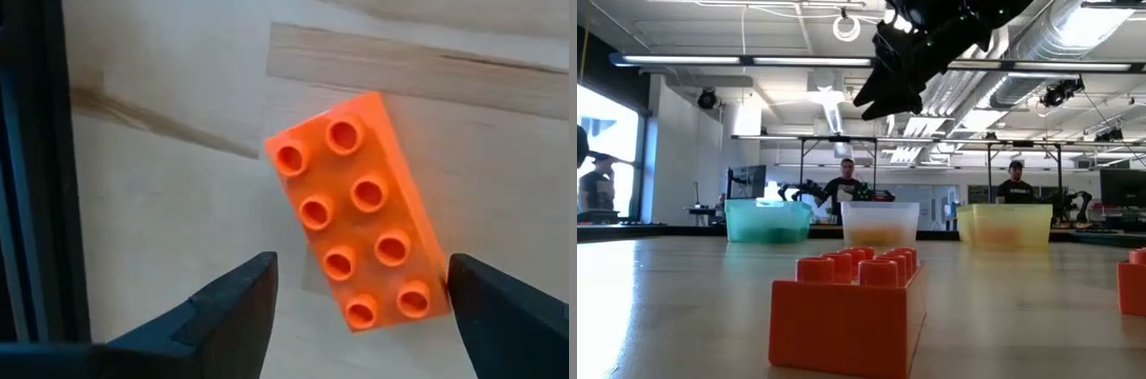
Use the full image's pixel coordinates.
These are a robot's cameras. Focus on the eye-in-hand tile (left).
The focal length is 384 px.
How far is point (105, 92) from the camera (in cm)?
14.5
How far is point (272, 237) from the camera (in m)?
0.143
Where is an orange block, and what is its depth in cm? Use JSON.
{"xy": [358, 228], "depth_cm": 10.2}
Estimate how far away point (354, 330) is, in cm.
10.9
